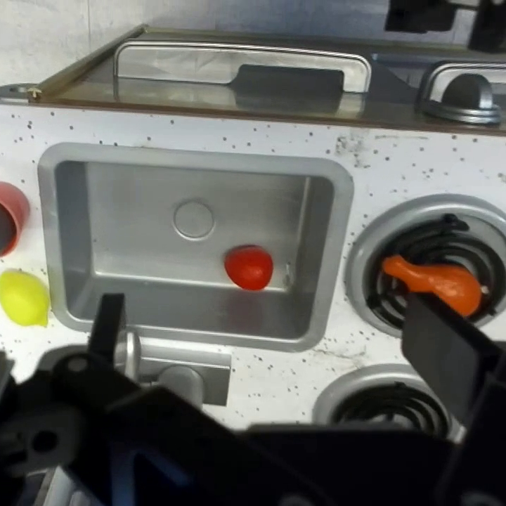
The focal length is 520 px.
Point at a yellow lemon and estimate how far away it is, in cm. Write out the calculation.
Position in the image: (24, 297)
Opposite edges: (23, 271), (23, 325)
Apparent size = 325 − 271 = 54 px
True size ≈ 4.9 cm
Depth = focal length × true size ÷ apparent size = 520 × 4.9 ÷ 54 = 47.2 cm
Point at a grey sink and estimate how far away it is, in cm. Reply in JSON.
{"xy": [195, 156], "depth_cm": 39.3}
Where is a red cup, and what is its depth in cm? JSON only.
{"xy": [8, 204], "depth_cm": 41.8}
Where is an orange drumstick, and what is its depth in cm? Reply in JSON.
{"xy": [440, 282], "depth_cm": 37.0}
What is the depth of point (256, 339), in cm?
46.0
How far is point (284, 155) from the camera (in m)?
0.382
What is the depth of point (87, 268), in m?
0.533
